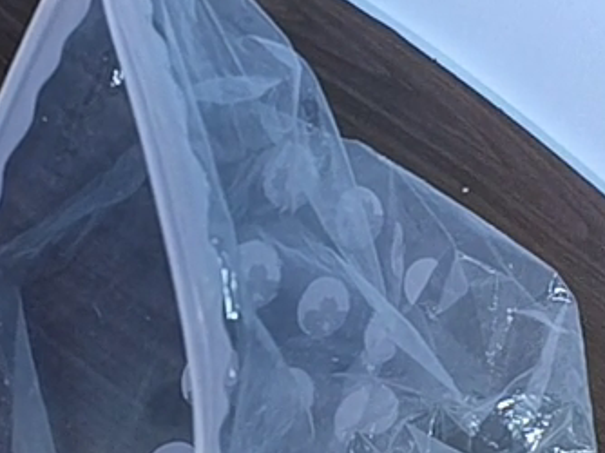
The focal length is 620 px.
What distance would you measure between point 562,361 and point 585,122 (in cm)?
19.7

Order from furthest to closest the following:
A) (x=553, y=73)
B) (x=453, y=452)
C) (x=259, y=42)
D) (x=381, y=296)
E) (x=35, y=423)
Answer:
(x=553, y=73) > (x=259, y=42) > (x=381, y=296) > (x=453, y=452) > (x=35, y=423)

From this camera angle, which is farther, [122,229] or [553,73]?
[553,73]

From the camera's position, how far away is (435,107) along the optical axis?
1.391 feet

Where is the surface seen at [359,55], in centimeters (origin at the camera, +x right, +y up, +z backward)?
(4.2, 11.9, -42.2)

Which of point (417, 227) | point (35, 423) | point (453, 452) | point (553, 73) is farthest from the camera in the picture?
point (553, 73)

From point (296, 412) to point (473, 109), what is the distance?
26.7 centimetres

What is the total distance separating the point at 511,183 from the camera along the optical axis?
1.371 feet

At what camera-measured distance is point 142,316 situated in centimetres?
29.9

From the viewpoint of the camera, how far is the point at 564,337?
1.221ft

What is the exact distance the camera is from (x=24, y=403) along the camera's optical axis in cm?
26.0

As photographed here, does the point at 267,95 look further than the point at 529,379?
Yes

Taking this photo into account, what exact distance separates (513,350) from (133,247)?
230mm

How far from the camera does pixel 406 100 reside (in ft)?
1.367

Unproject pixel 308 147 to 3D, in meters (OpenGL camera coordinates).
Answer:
(0.004, 0.047, -0.370)

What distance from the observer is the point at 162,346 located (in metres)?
0.293

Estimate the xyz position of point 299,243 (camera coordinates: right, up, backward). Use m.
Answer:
(-0.002, -0.009, -0.336)

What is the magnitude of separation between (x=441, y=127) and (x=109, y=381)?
273 mm

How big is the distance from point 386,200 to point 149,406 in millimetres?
183

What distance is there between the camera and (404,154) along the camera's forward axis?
0.391m

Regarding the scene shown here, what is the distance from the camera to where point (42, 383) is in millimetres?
268

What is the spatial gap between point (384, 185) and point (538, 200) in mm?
129

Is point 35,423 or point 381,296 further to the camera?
point 381,296
